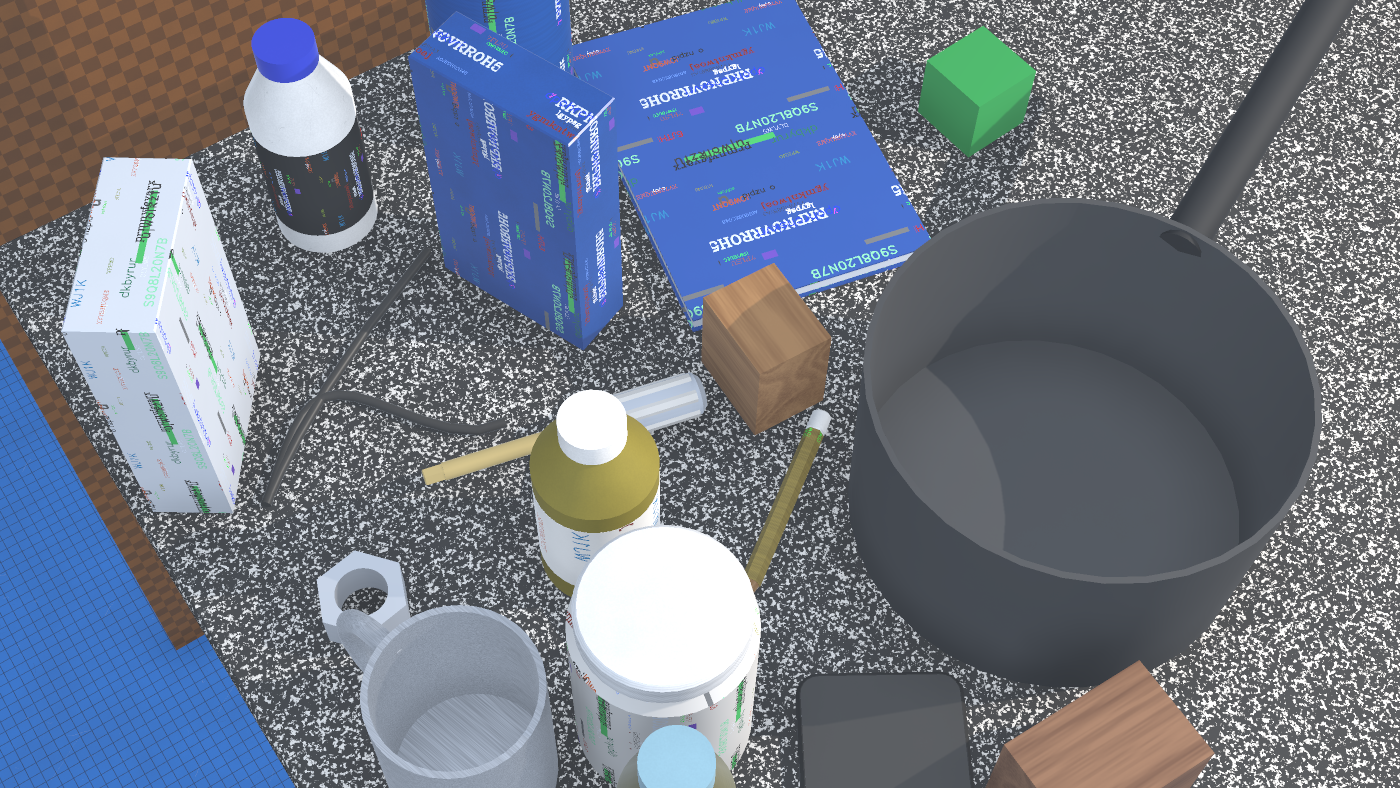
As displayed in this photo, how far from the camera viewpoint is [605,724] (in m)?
0.742

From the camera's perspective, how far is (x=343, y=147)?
2.966 feet

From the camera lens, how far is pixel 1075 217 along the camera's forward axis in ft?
2.787

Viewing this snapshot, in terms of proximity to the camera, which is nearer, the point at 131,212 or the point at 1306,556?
the point at 131,212

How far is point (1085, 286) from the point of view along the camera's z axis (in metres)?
0.891

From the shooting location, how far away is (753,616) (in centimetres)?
71.9

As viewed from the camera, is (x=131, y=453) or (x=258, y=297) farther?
(x=258, y=297)

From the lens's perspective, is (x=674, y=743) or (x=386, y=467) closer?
(x=674, y=743)

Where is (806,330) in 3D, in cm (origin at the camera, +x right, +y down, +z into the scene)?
(5.1, -3.1, 87.0)

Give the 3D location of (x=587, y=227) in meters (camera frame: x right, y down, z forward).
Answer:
(-0.053, -0.079, 0.854)

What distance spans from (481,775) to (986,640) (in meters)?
0.239

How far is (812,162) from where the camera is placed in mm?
985

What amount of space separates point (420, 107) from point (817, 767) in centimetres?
35.5

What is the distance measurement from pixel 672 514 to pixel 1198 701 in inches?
10.31

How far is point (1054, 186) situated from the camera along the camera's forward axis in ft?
3.255

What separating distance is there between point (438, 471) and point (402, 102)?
252mm

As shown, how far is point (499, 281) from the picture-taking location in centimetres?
92.9

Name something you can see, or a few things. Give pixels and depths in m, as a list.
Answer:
- block (764,348): 0.864 m
